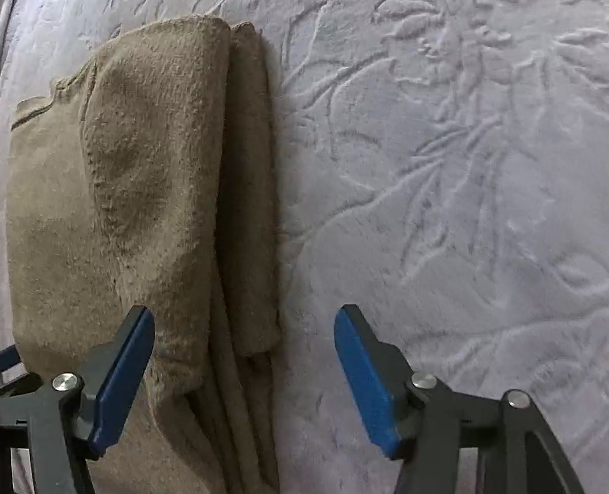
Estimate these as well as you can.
Find the difference in distance from the camera, the spot at pixel (12, 82) versus the spot at pixel (414, 170).
Measured from the camera, the spot at pixel (12, 82) sits behind the spot at pixel (414, 170) by 8.3 inches.

How far is the spot at pixel (466, 353) from where the picture was taken?
The camera is separated from the spot at pixel (466, 353) by 4.2 inches.

I'd like the distance from the camera to the spot at pixel (238, 1).
The estimated depth of the spot at pixel (238, 1) from the camera is 5.8 inches.

What is the direct line distance between the spot at pixel (12, 82) and the spot at pixel (238, 1)?
The actual distance between the spot at pixel (12, 82) and the spot at pixel (238, 1) is close to 16.7 inches.

Looking at this photo, what's the depth of the spot at pixel (217, 437)?
The camera's distance to the spot at pixel (217, 437) comes out to 5.2 inches.

What's the camera depth reading for the spot at pixel (172, 386)?
Looking through the camera, the spot at pixel (172, 386) is about 4.7 inches away.

